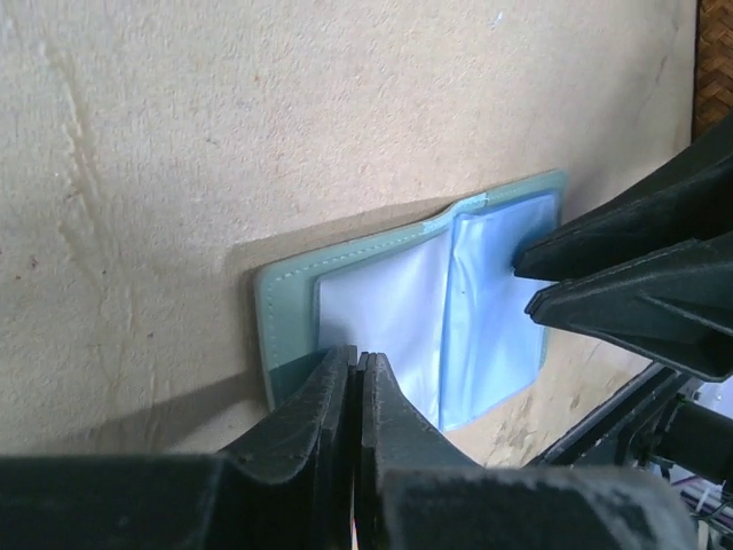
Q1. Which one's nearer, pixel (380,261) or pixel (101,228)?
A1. Pixel (101,228).

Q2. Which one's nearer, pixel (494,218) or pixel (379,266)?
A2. Pixel (379,266).

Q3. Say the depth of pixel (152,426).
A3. 0.127 metres.

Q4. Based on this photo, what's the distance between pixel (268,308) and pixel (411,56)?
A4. 0.084 metres.

